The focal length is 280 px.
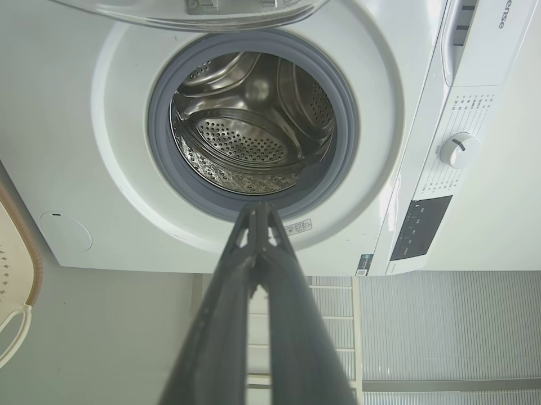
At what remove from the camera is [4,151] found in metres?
0.458

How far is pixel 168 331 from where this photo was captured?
1.369 metres

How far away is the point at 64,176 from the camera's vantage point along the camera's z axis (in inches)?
19.09

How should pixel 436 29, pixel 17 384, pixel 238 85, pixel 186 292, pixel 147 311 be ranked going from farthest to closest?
1. pixel 186 292
2. pixel 147 311
3. pixel 17 384
4. pixel 238 85
5. pixel 436 29

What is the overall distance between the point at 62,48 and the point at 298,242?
1.667 feet

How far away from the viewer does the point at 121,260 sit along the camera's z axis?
60.7 cm

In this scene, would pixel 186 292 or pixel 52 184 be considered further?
pixel 186 292

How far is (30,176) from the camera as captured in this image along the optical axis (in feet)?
1.601

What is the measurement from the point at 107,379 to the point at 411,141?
3.565ft

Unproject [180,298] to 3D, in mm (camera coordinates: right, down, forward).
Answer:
(-507, 545, 1551)

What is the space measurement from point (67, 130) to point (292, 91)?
0.373 m

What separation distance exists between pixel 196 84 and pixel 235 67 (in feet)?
0.227

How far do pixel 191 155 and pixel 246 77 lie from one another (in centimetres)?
17.2

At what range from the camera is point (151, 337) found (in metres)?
1.182

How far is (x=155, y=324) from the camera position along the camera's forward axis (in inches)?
48.22

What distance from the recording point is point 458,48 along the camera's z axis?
1.193ft

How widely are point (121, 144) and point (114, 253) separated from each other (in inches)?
10.47

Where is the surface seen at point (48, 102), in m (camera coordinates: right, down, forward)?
(-0.346, -0.156, 0.407)

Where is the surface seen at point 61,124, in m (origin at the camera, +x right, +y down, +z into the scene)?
(-0.340, -0.127, 0.428)

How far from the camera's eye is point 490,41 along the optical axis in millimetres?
361

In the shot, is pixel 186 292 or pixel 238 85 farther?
pixel 186 292

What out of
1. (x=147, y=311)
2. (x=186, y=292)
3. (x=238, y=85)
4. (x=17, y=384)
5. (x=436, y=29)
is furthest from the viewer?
(x=186, y=292)
